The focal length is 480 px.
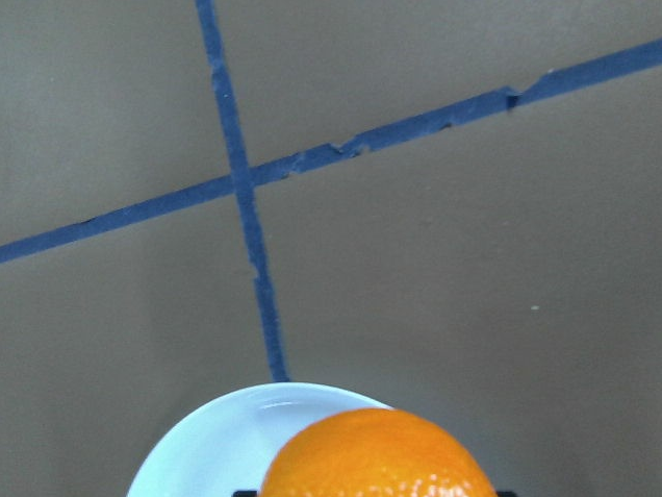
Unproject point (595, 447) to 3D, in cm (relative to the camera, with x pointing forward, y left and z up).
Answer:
(18.3, -10.1, -7.6)

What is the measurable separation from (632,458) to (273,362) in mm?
149

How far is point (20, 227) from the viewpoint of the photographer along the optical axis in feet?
0.91

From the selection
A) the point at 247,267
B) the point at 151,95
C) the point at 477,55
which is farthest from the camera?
the point at 151,95

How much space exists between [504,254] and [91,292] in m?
0.21

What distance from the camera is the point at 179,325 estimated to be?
242 mm

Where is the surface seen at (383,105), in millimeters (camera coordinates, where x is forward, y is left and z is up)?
(216, -24, 64)

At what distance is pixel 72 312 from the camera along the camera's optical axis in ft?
0.86

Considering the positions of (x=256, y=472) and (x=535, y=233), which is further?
(x=256, y=472)

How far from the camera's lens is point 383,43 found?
218 millimetres

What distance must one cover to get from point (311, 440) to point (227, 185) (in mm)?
139

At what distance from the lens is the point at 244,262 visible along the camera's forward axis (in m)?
0.23

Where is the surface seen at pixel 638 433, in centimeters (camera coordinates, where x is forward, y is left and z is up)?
(17.9, -11.5, -6.9)

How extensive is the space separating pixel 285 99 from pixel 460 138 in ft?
0.28

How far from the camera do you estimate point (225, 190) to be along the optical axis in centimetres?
23.8

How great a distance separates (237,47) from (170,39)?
4.1 centimetres

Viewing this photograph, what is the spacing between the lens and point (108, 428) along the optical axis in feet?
0.82

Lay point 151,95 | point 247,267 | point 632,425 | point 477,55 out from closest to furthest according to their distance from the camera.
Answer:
point 632,425, point 477,55, point 247,267, point 151,95

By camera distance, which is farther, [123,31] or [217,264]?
[123,31]

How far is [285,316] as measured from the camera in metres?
0.22

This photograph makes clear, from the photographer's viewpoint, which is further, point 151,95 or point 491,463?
point 151,95

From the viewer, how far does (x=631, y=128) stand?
185 millimetres

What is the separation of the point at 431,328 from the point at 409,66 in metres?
0.12
